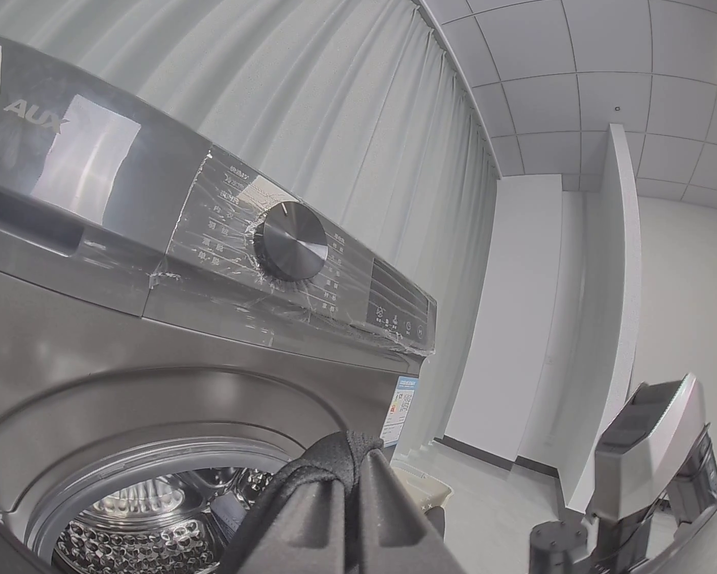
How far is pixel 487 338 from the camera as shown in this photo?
2309 millimetres

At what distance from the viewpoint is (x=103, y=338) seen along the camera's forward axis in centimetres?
11.2

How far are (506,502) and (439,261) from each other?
1621mm

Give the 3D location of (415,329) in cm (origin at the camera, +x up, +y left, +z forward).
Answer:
(-5.8, -7.8, 35.8)

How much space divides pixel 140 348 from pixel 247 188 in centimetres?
13.0

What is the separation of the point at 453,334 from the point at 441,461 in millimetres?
1015

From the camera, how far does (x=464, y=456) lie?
2007mm

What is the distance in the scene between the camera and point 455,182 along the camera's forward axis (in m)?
1.786

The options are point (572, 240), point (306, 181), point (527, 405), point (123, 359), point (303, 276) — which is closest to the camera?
point (123, 359)

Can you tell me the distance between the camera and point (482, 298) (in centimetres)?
246.5

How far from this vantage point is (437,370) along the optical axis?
6.020 ft

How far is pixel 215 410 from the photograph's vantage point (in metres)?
0.178

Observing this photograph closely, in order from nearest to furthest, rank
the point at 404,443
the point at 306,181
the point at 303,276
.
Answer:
the point at 303,276 < the point at 306,181 < the point at 404,443

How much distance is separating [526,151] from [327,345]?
315.1 centimetres

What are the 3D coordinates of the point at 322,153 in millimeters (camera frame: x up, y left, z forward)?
(475, 123, 883)

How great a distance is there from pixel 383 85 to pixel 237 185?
1322 mm

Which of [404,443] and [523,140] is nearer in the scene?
[404,443]

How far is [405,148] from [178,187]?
1339mm

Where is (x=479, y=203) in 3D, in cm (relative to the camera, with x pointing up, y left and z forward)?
(76.6, -110.4, 226.6)

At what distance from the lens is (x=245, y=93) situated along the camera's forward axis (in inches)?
25.82

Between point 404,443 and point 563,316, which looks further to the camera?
point 563,316

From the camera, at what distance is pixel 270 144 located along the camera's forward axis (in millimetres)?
732

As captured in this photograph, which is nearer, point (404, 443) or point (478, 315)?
point (404, 443)
